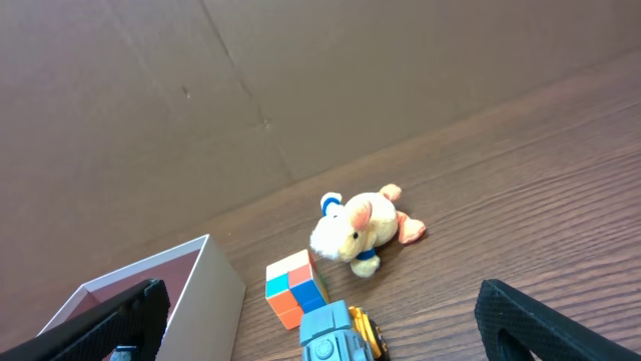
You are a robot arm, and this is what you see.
The camera's distance to pixel column 615, row 112 comes out to forty-two centimetres.
The estimated depth of pixel column 254, row 83 from the camera is fifty-seven centimetres.
The depth of pixel column 27, row 155 is sixty-one centimetres.
Between pixel column 257, row 186 and pixel column 27, row 155, the distance is forty-four centimetres.
The Euclidean distance from pixel column 254, row 83 to pixel column 35, row 110 measures forty centimetres.
Along the camera's viewing axis, pixel column 294, row 27 is fifty-three centimetres out.
Pixel column 35, row 110 has a depth from the camera of fifty-eight centimetres.
The camera sees pixel column 201, row 101 at a depth of fifty-eight centimetres.
